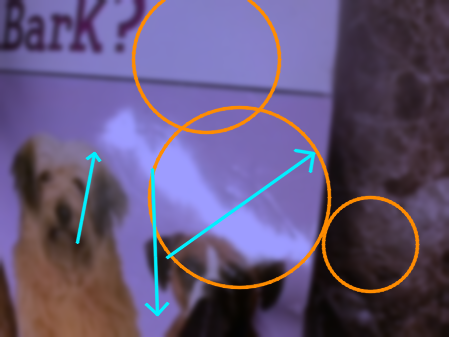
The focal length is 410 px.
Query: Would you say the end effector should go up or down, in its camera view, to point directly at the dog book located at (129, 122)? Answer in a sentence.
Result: Judging by the wrist camera, the tool tip reaches alignment with the dog book located at (129, 122) by moving up.
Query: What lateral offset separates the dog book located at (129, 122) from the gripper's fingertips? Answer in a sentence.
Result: Taken left-right from the claw, the dog book located at (129, 122) is located 3.4 cm to the left.
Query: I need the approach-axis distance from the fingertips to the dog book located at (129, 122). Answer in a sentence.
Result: The remaining forward travel before the fingers are even with the dog book located at (129, 122) is 2.7 cm.
